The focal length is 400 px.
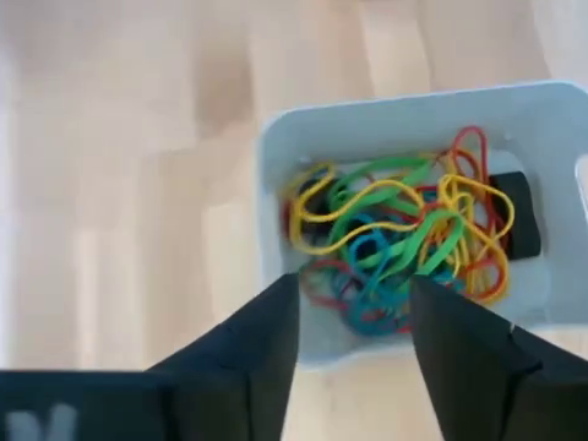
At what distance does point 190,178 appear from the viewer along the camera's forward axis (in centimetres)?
29.1

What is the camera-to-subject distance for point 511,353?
2.55 inches

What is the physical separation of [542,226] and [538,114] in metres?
0.074

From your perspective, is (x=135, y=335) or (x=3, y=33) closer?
(x=135, y=335)

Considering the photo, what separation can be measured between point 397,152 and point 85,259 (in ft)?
0.752

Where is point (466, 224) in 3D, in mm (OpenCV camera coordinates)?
(102, 3, 228)

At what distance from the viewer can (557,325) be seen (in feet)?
0.740

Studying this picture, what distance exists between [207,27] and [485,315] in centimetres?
31.2

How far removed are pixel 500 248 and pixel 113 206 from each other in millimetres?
263

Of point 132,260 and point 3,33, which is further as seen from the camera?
point 3,33

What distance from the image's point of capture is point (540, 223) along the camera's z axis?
0.254m

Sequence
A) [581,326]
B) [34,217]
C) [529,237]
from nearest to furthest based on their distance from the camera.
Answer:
[581,326], [529,237], [34,217]

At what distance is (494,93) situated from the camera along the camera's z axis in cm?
20.8

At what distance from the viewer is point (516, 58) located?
28.5 centimetres

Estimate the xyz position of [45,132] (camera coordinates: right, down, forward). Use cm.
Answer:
(-18.6, -6.6, 31.1)

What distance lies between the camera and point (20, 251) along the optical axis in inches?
11.53

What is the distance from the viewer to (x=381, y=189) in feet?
0.785

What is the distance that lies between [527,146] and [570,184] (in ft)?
0.128

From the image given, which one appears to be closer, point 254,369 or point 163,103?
point 254,369

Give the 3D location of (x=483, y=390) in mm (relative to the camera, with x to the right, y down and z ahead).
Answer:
(34, 31, 69)

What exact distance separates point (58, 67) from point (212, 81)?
0.407 feet

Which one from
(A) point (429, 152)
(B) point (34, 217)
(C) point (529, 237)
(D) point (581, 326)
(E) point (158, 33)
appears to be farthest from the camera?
(E) point (158, 33)

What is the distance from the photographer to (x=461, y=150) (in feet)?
0.848
